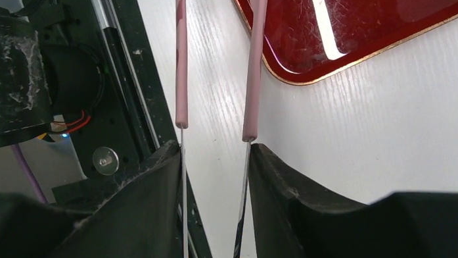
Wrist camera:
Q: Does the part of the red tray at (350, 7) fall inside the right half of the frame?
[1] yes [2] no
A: 1
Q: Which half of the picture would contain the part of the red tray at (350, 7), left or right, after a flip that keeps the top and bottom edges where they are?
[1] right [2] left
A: 2
